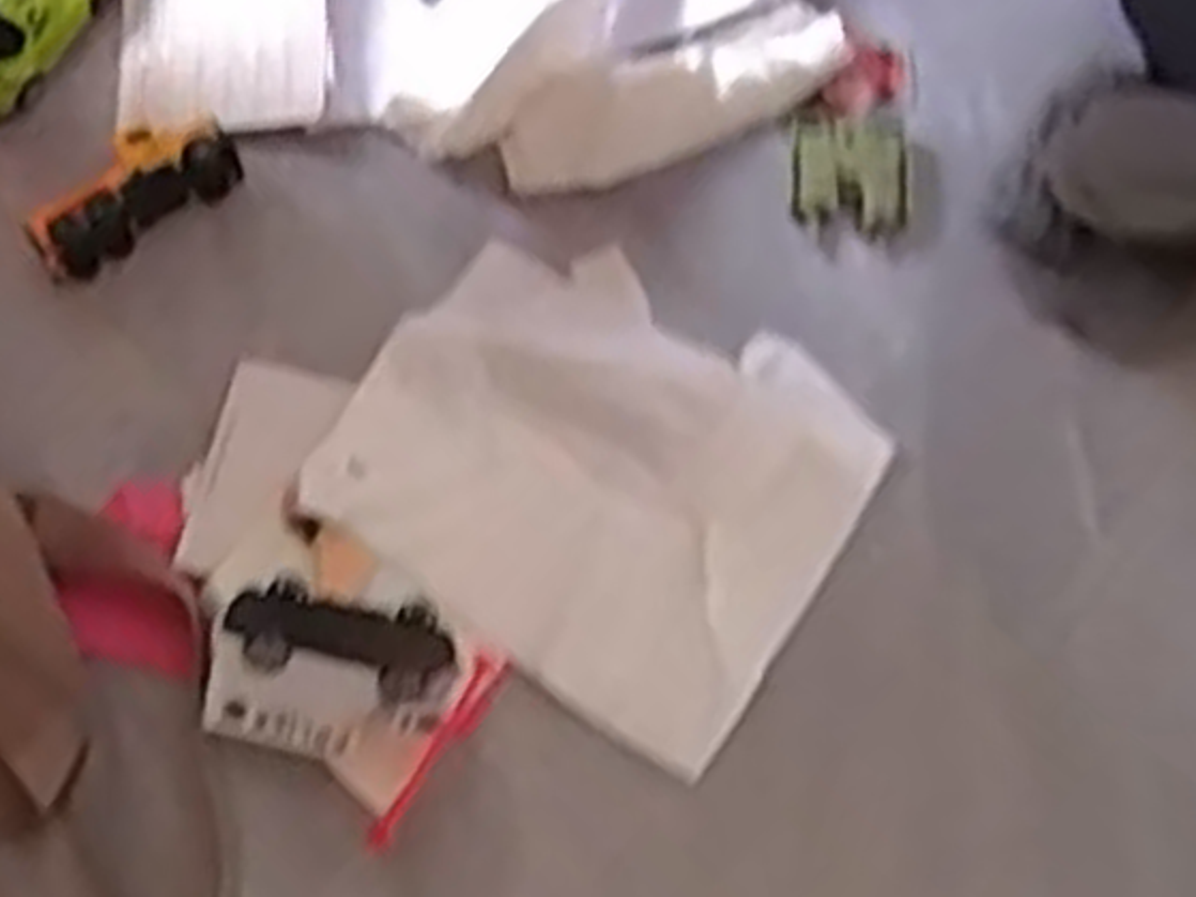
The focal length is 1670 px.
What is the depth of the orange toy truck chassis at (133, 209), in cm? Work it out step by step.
Endpoints: (35, 252), (228, 134)
Physical span ≈ 8.0 cm
Span in pixels = √((228 − 35)² + (252 − 134)²) = 226 px
Depth = focal length × physical span / span in pixels = 1670 × 8.0 / 226 = 59.1 cm
